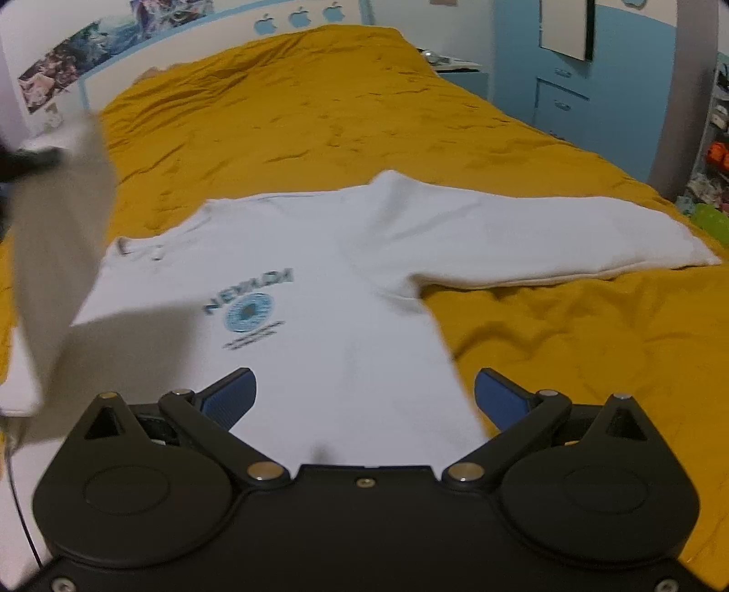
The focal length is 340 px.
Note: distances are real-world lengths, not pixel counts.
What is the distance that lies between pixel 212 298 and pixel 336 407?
173 mm

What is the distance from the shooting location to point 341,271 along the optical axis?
0.983 ft

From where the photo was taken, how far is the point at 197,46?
1.099 meters

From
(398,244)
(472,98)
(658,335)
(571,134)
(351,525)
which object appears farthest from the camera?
(571,134)

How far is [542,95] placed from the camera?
136.9 cm

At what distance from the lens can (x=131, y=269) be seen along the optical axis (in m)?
0.357

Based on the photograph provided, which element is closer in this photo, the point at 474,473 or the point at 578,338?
the point at 474,473

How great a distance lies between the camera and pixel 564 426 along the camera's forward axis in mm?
78

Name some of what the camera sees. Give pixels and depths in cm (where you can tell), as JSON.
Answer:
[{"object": "raised sleeve", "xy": [59, 255]}, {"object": "mustard bedspread", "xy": [319, 114], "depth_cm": 68.3}]

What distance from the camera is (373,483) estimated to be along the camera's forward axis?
5.5 centimetres

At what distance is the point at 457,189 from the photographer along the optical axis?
36.7cm

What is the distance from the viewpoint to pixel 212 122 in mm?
835

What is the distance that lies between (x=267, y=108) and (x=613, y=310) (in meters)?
0.939

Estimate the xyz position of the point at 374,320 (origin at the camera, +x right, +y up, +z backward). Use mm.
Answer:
(6, -16, -255)

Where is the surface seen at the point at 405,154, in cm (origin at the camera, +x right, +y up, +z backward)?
(5.9, 21.5, -47.7)

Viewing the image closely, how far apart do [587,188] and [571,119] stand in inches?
52.57

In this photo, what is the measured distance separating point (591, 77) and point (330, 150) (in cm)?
137.9

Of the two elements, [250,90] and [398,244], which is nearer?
[398,244]
